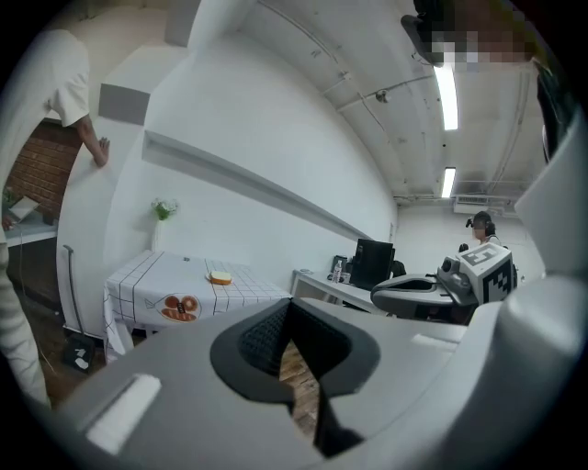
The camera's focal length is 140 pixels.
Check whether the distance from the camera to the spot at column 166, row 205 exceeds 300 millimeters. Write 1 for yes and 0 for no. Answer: 1
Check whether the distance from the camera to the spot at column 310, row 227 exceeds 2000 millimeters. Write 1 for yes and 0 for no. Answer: 0
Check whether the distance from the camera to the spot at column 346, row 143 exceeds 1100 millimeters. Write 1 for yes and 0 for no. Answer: 1
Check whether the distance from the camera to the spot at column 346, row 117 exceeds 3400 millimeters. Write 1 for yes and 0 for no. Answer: 0
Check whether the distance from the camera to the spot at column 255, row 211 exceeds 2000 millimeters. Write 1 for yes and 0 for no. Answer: 0
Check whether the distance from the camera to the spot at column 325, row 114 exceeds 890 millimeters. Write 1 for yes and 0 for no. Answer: 1
